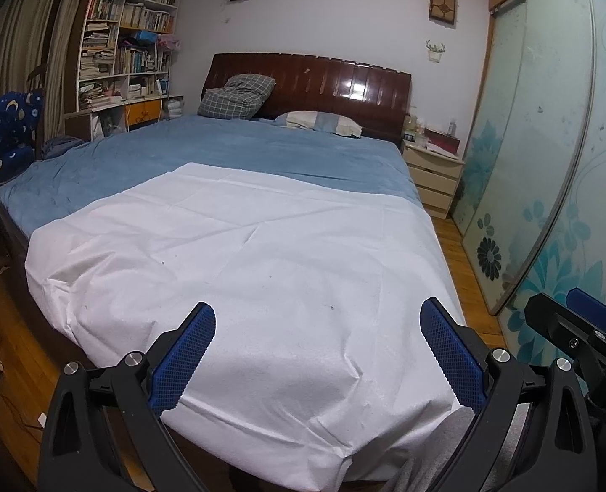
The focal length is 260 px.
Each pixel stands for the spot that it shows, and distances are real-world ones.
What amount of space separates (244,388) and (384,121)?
6.218 ft

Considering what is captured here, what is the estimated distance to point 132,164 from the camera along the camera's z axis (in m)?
0.726

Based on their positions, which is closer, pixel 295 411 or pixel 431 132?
pixel 295 411

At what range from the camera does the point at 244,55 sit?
1.666m

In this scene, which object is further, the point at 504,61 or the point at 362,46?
the point at 362,46

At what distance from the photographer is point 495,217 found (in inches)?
45.33

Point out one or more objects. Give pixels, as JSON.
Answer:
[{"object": "white sheet", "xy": [249, 268]}]

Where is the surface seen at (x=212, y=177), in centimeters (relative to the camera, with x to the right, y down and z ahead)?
(-25.0, -18.4, 65.9)

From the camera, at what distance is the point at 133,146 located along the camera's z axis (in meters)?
0.911

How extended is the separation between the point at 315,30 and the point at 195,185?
1814 mm

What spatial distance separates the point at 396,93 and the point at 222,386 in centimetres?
199.6

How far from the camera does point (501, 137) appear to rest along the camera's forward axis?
3.645 ft

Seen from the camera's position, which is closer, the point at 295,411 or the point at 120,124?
the point at 295,411

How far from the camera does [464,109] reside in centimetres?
150.0

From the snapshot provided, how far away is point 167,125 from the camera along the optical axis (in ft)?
4.288

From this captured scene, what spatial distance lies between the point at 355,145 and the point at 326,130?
1.137ft

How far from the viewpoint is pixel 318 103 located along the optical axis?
5.554 feet

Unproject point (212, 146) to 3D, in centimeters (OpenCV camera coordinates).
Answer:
(-37.3, -40.0, 94.7)
